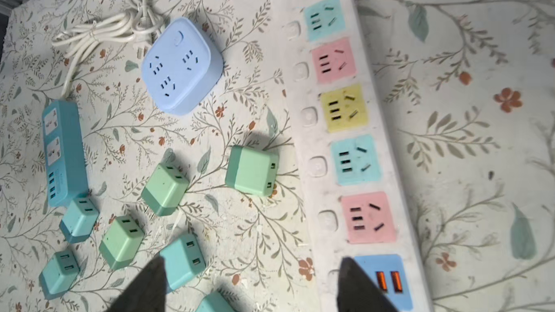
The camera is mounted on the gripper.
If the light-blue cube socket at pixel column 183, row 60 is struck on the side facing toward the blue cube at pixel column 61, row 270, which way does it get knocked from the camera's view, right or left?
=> right
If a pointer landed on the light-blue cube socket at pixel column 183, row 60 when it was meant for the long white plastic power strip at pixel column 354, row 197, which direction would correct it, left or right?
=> right
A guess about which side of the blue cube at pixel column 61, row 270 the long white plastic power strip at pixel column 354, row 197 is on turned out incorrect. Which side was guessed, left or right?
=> left
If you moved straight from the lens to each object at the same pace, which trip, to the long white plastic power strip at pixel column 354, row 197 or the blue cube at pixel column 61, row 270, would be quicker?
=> the long white plastic power strip
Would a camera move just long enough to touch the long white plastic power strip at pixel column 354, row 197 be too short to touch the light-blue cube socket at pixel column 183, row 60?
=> yes
